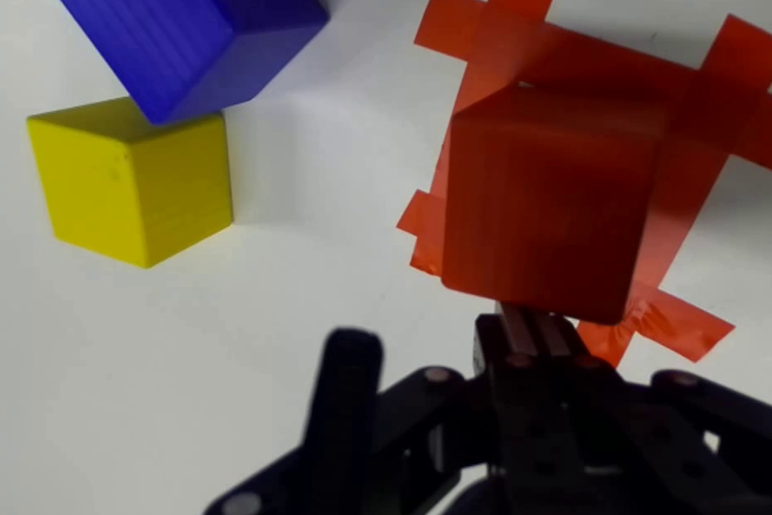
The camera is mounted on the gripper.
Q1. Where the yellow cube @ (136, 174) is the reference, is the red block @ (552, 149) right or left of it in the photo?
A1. Right.

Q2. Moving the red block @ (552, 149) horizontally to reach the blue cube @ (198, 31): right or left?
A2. Left.

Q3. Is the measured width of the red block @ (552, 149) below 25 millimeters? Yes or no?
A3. No.

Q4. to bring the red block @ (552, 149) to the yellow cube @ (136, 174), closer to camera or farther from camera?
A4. Farther.

